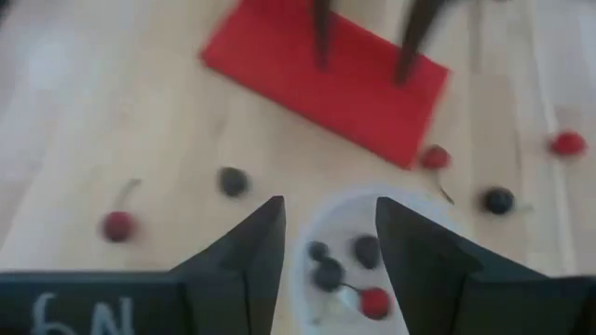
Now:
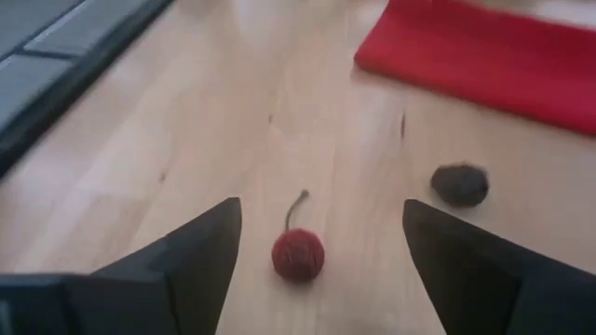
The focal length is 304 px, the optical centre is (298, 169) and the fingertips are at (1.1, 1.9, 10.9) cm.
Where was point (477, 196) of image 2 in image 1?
[237, 192]
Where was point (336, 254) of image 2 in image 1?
[149, 224]
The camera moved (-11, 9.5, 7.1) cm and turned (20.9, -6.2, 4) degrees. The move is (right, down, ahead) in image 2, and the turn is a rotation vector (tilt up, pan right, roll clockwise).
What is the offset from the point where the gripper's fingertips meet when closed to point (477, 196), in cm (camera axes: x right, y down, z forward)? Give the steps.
Match in image 1: (237, 192)
Lens distortion: small
With the camera's turn undone = (237, 192) rotated by (-20.9, 6.2, -4) degrees = (272, 314)
Disparity in x = 272 - 477 = -205 px
Pixels from centre = 272 - 298 = -26 px
Depth = (focal length * move right - pixels from centre * move ahead) / disparity = (304 * (-11) - (-26) * 7.1) / (-205) = (-3344 - (-184.6)) / (-205) = -3159.4 / (-205) = 15.4 cm
Right of the camera = (x - centre x) * depth / focal length = (477 - 298) * 15.4 / 304 = 9.1 cm
Down from the camera = (y - centre y) * depth / focal length = (196 - 169) * 15.4 / 304 = 1.4 cm
Offset = (right, down, depth) - fingertips = (9.1, 1.4, 15.4) - (1.1, 1.9, 10.9) = (8.0, -0.5, 4.5) cm
Between the fingers? no
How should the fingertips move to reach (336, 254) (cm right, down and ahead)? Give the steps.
Match in image 1: (149, 224)
Lens distortion: small
With the camera's turn undone = (149, 224) rotated by (-20.9, 6.2, -4) degrees = (178, 357)
Disparity in x = 178 - 336 = -158 px
Pixels from centre = 178 - 298 = -120 px
Depth = (focal length * move right - pixels from centre * move ahead) / disparity = (304 * (-11) - (-120) * 7.1) / (-158) = (-3344 - (-852)) / (-158) = -2492 / (-158) = 15.8 cm
Right of the camera = (x - centre x) * depth / focal length = (336 - 298) * 15.8 / 304 = 2.0 cm
Down from the camera = (y - centre y) * depth / focal length = (254 - 169) * 15.8 / 304 = 4.4 cm
Offset = (right, down, depth) - fingertips = (2.0, 4.4, 15.8) - (1.1, 1.9, 10.9) = (0.9, 2.5, 4.9) cm
Between the fingers? no
